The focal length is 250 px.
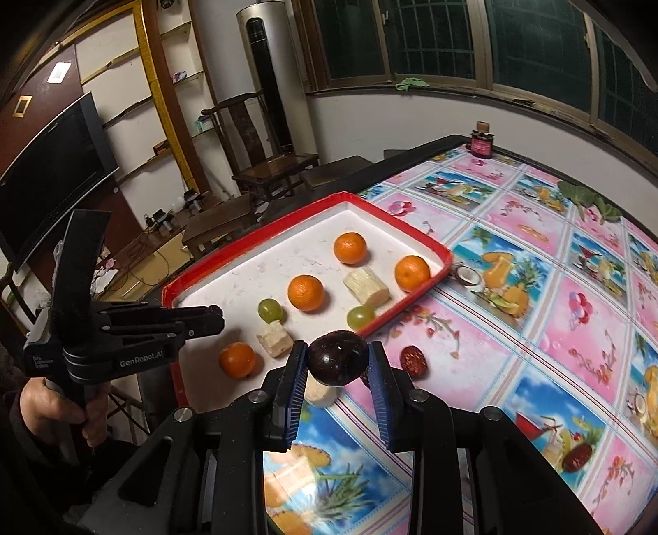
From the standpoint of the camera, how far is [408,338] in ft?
0.717

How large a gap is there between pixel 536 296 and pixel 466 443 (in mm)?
244

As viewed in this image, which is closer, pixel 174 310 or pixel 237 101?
pixel 174 310

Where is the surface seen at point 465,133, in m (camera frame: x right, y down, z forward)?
(0.706, -0.816, 1.067)

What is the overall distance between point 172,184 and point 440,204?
1.964 metres

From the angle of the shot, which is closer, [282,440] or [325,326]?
[282,440]

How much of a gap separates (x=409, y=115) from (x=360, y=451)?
162.9cm

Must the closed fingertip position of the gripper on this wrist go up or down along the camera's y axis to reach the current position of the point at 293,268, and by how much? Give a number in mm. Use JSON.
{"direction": "up", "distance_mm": 54}

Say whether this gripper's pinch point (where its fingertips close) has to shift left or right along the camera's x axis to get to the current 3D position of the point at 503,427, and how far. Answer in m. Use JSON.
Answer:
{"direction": "right", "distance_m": 0.049}

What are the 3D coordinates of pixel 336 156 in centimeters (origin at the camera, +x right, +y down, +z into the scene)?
(0.7, -105.3, 191.6)

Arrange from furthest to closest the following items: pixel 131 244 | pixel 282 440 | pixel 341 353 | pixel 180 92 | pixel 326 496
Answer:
pixel 131 244, pixel 180 92, pixel 326 496, pixel 341 353, pixel 282 440

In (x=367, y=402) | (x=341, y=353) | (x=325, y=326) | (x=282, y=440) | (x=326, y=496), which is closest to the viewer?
(x=282, y=440)

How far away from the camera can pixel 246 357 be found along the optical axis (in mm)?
200

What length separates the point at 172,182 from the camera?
1.539 metres

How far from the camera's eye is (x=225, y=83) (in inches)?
50.59

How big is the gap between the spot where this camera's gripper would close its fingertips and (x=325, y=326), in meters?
0.109

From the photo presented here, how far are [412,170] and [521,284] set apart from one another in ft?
1.074

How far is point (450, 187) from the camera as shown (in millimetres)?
394

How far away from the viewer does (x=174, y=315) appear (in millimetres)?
194

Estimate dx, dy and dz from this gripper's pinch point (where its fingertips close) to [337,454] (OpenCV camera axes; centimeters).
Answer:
(0.0, 9.1, 2.9)

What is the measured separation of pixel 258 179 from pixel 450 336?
1409 millimetres

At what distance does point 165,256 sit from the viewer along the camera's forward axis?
1.384 m

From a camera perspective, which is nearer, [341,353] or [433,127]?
[341,353]

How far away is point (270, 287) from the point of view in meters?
0.286

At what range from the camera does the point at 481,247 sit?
0.922 feet

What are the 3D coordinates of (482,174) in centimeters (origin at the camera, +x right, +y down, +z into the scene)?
(29.9, -22.1, 41.9)

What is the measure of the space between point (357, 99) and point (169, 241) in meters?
1.580
